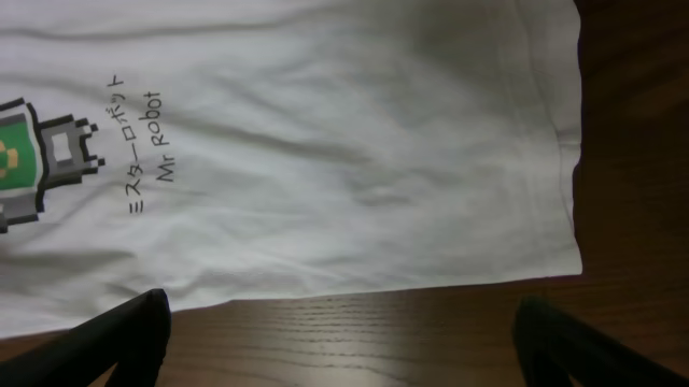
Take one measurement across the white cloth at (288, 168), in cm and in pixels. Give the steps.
True size ≈ 35.6 cm
Opposite edges: (90, 168), (572, 168)
Size in the image = 572 - 90 = 482 px
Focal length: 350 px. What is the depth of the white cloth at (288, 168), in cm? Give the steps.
Distance = focal length · true size / size in the image = 350 · 35.6 / 482 = 25.9 cm
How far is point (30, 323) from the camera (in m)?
0.30
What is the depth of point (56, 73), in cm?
28.1
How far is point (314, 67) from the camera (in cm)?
24.6
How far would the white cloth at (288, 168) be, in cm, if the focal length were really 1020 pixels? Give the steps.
Distance = focal length · true size / size in the image = 1020 · 35.6 / 482 = 75.3 cm
